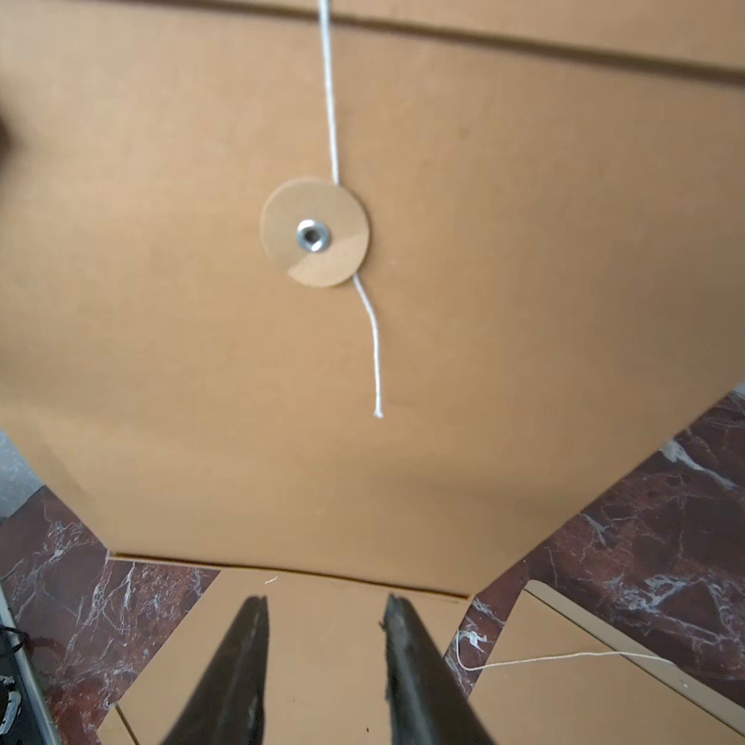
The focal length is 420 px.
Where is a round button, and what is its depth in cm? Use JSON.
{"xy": [313, 215], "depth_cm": 9.0}
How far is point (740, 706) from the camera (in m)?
0.316
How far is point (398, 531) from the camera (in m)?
0.201
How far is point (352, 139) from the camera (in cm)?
8.0
